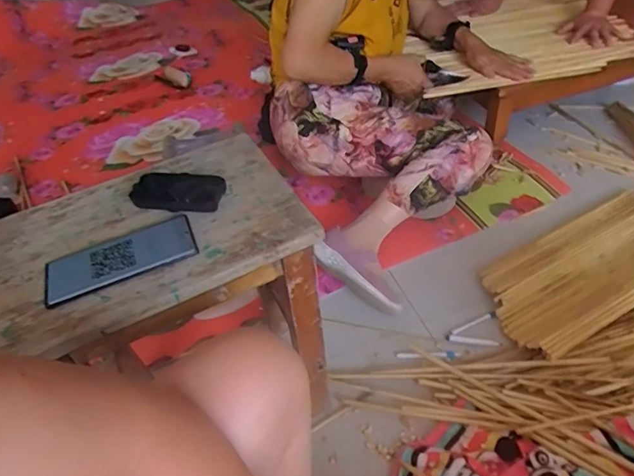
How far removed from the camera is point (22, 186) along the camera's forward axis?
1.421 meters

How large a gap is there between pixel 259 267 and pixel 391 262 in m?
0.597

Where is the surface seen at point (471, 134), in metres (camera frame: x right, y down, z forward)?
(0.345, -0.230, 1.052)

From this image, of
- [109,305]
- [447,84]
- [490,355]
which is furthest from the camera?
[447,84]

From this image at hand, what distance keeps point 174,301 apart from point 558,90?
1091mm

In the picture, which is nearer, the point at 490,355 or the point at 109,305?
the point at 109,305

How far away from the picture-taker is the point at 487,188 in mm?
1213

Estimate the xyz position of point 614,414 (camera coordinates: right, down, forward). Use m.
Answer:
(0.462, 0.274, 0.725)

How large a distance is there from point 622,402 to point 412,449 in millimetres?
347

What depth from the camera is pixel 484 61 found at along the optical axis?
3.788 feet

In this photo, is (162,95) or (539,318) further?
(162,95)

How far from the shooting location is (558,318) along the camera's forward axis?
899 millimetres

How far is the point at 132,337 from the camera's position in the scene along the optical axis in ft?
1.669

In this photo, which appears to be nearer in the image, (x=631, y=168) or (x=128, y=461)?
(x=128, y=461)

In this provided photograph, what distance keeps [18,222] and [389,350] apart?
2.144ft

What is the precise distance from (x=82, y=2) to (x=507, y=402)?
2.481 metres

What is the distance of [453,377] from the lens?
82.6cm

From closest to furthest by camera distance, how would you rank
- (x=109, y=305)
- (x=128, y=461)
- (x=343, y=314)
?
(x=128, y=461) → (x=109, y=305) → (x=343, y=314)

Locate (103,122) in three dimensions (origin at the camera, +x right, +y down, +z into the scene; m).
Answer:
(-0.744, -0.401, 1.656)

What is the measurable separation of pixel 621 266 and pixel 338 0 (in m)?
0.798

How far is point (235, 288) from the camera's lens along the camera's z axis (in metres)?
0.544

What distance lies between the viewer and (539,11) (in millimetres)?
1356

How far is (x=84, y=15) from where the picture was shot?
207.0cm
